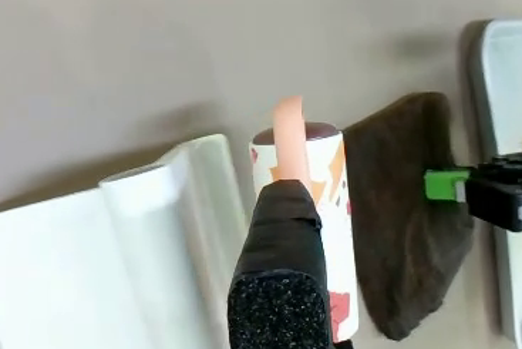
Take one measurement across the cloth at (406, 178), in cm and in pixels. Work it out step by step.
Physical size ≈ 17.2 cm
Edges: (398, 100), (422, 318)
Apparent size = √((422 − 398)² + (318 − 100)²) = 219 px
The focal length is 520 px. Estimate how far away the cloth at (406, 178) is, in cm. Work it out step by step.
Distance from the camera = focal length × physical size / apparent size = 520 × 17.2 / 219 = 40.8 cm
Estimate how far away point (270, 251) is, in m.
0.102
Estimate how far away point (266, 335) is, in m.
0.094
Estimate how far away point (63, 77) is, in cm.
23.4
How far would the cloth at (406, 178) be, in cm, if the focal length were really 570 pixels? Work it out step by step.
Distance from the camera = focal length × physical size / apparent size = 570 × 17.2 / 219 = 44.8 cm
